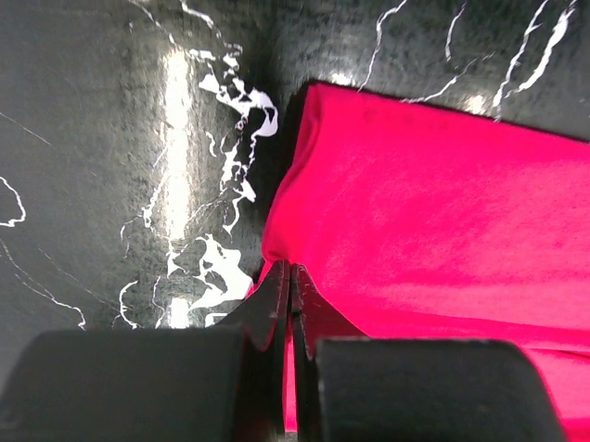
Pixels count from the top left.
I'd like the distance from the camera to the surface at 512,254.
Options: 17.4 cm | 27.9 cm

17.4 cm

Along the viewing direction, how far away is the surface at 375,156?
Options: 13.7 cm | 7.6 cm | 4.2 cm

13.7 cm

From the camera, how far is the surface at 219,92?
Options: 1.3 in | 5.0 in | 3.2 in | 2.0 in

5.0 in

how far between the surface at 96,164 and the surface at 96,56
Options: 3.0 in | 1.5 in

1.5 in

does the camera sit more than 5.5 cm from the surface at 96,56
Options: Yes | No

Yes

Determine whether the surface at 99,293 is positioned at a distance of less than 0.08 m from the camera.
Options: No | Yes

No

